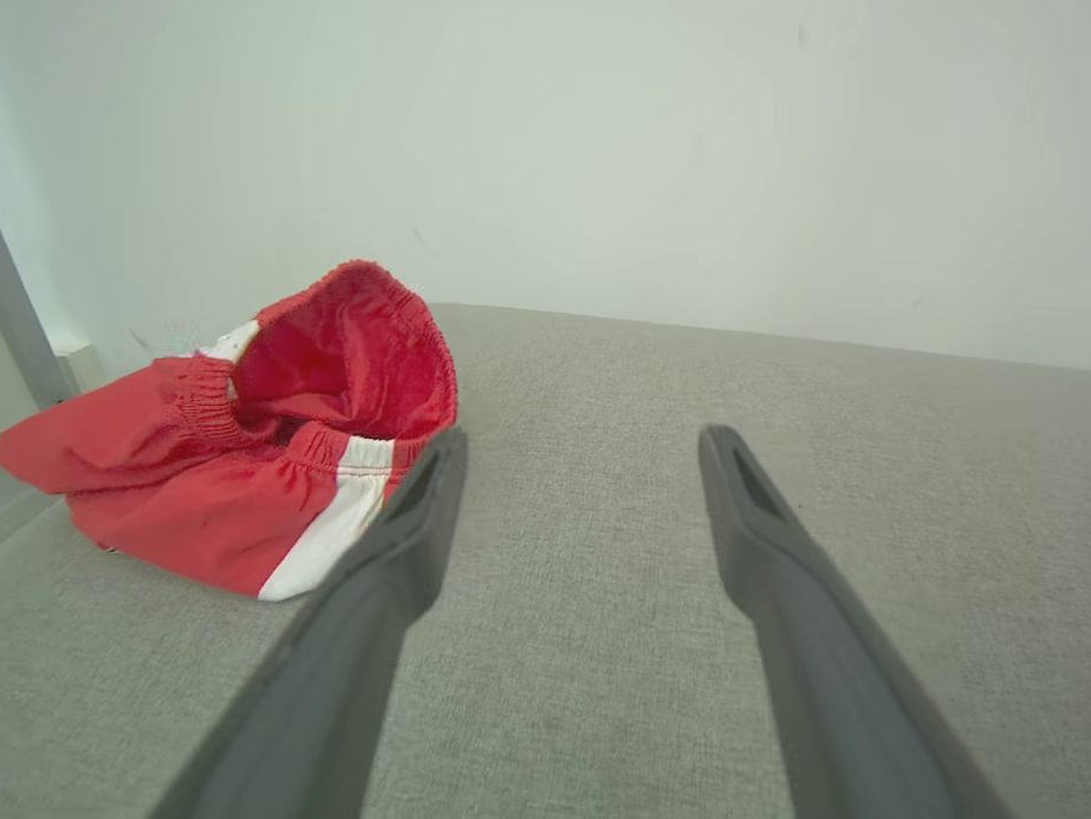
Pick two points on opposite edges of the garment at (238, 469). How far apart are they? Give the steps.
Physical size ≈ 17.6 cm
Edges: (95, 540), (452, 365)
Size in pixels = √((452 - 95)² + (540 - 365)²) = 398 px
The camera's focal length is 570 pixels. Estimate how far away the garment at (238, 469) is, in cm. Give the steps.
Distance = focal length · physical size / size in pixels = 570 · 17.6 / 398 = 25.2 cm
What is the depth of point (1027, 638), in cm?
22.9
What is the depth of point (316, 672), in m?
0.064
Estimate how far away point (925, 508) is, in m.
0.287
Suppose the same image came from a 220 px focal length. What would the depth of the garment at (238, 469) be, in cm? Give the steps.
Distance = focal length · physical size / size in pixels = 220 · 17.6 / 398 = 9.7 cm
